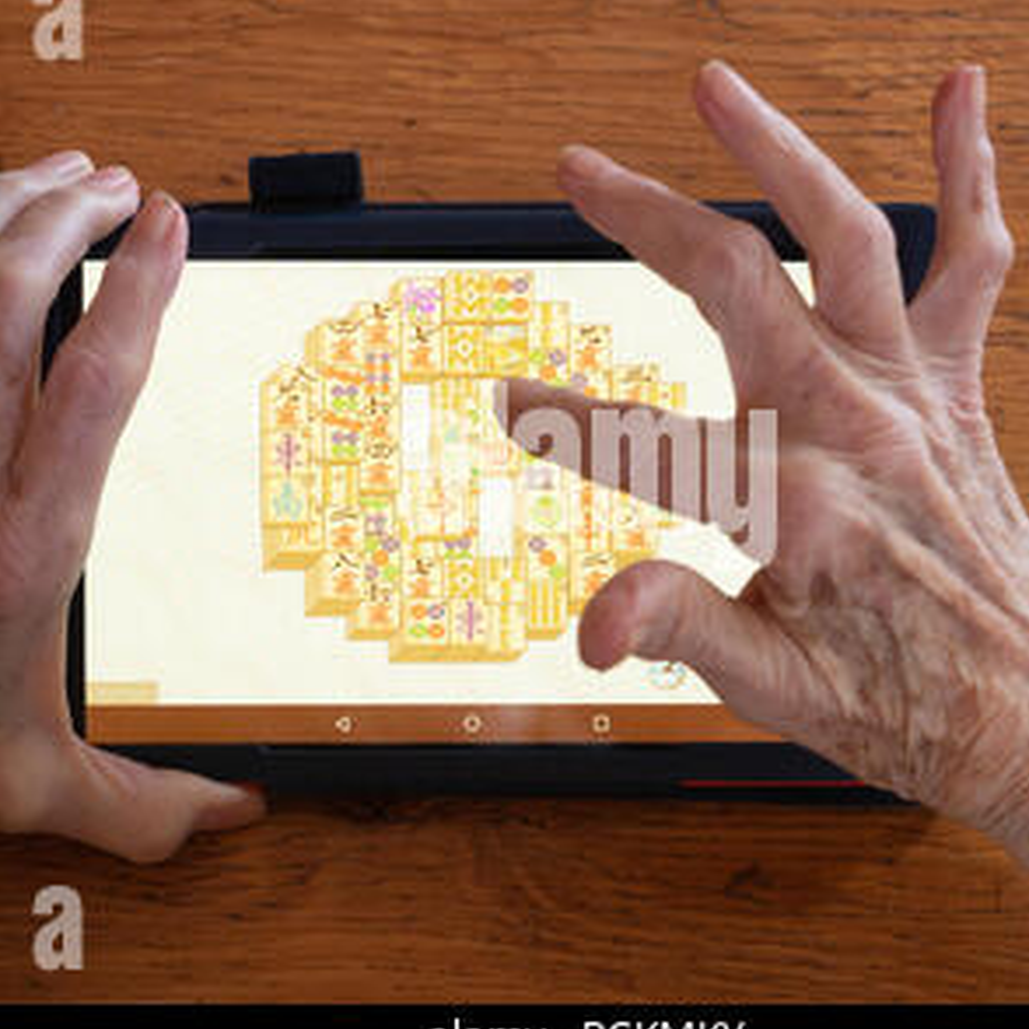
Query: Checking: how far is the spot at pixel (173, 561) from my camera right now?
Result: 34.1 centimeters
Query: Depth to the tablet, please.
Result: 34.2 centimeters
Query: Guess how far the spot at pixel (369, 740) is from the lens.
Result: 34.4 centimeters
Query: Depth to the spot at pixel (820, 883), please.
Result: 35.3 centimeters
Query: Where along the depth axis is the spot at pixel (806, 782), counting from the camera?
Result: 34.5 centimeters
